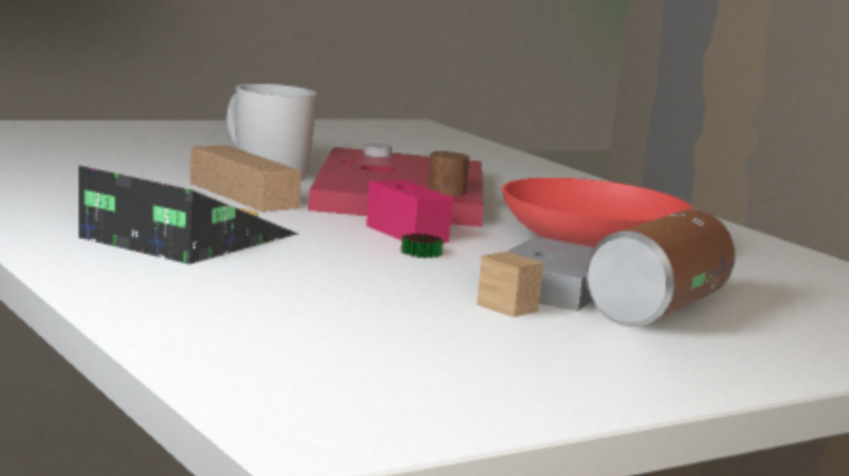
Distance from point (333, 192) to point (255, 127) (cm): 13.0
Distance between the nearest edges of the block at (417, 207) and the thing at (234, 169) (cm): 7.2
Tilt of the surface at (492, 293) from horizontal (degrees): 90
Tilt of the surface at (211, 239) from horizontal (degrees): 90
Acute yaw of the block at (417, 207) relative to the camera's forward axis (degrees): 37
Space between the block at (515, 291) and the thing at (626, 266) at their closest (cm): 3.0
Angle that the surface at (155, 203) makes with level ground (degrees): 90
